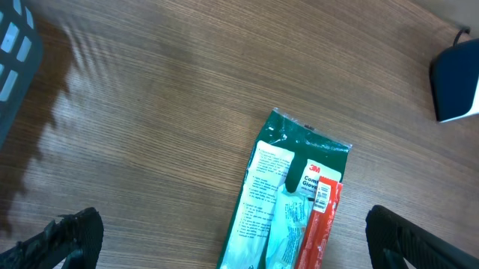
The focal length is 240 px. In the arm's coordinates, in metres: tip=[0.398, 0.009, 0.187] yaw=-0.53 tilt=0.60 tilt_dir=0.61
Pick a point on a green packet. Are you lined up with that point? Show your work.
Green packet: at (296, 155)
Where the gripper would land if it went straight down: (193, 176)
Offset right in the image ≈ 0.131 m
Offset up in the image ≈ 0.026 m
Image right, in the arm's axes = (cos(yaw), sin(yaw)) = (cos(-0.53), sin(-0.53)) = (0.863, -0.506)
Image up, in the arm's axes = (-sin(yaw), cos(yaw)) = (0.506, 0.863)
Move = offset right * image right + offset up * image up = 0.131 * (0.863, -0.506) + 0.026 * (0.506, 0.863) = (0.126, -0.044) m
Goal = tip + move = (0.398, 0.009) + (0.126, -0.044) = (0.524, -0.035) m
Distance to move = sqrt(0.126^2 + (-0.044)^2) = 0.133 m
Lined up (within 0.02 m)? 0.133 >= 0.02, so no
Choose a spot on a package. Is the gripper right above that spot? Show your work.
Package: at (330, 187)
Where the gripper would land if it went straight down: (193, 176)
Offset right in the image ≈ 0.180 m
Offset up in the image ≈ -0.016 m
Image right, in the arm's axes = (cos(yaw), sin(yaw)) = (cos(-0.53), sin(-0.53)) = (0.863, -0.506)
Image up, in the arm's axes = (-sin(yaw), cos(yaw)) = (0.506, 0.863)
Move = offset right * image right + offset up * image up = 0.180 * (0.863, -0.506) + (-0.016) * (0.506, 0.863) = (0.147, -0.105) m
Goal = tip + move = (0.398, 0.009) + (0.147, -0.105) = (0.545, -0.096) m
Distance to move = sqrt(0.147^2 + (-0.105)^2) = 0.181 m
Lined up (within 0.02 m)? 0.181 >= 0.02, so no
